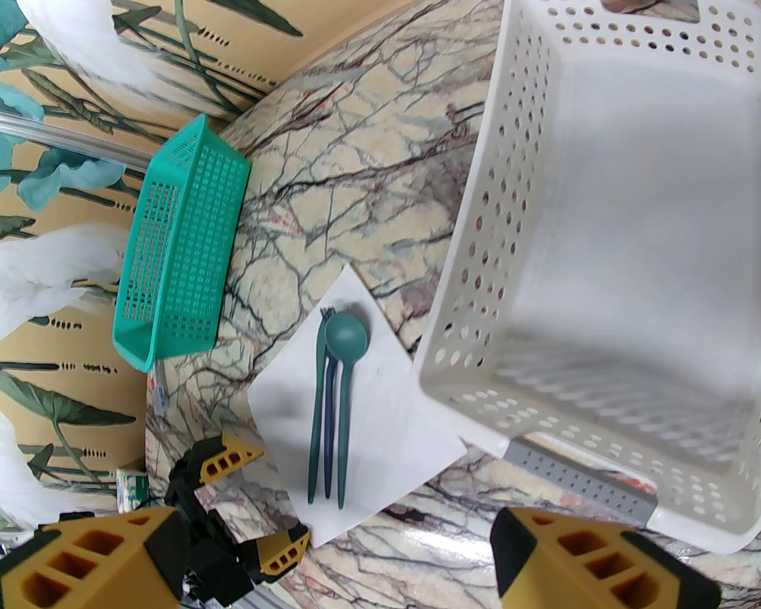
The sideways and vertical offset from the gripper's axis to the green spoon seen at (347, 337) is 0.1 centimeters right and 8.9 centimeters down.
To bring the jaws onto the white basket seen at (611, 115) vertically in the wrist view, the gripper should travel 11.2 centimeters up.
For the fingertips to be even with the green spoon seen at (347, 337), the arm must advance 22.7 centimeters.
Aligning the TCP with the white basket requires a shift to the right.
